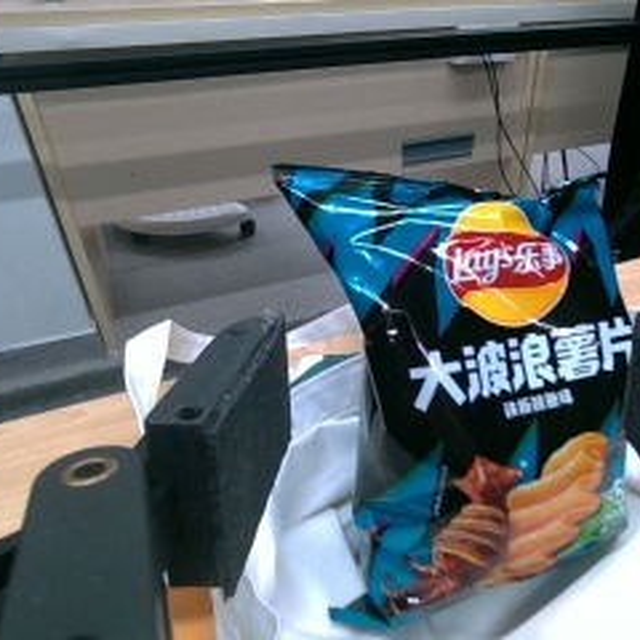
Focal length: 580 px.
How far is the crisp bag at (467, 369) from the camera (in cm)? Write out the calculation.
Actual size ≈ 17.5 cm
Edges: (444, 182), (495, 584)
Apparent size = sqrt((495 - 444)^2 + (584 - 182)^2) = 405 px
Depth = focal length * actual size / apparent size = 580 * 17.5 / 405 = 25.1 cm
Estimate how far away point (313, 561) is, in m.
0.283
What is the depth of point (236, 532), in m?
0.075
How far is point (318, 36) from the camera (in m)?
0.992
